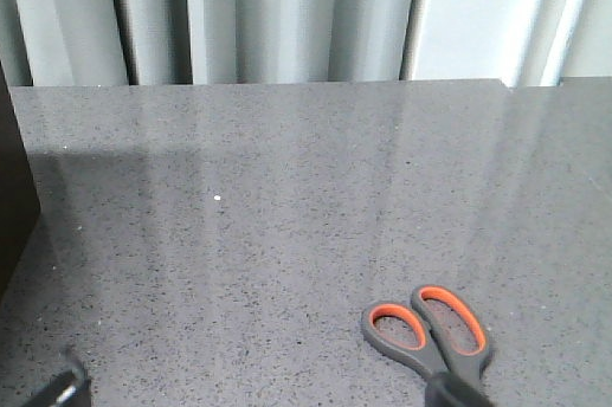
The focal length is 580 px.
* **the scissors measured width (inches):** 3
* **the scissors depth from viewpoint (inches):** 14
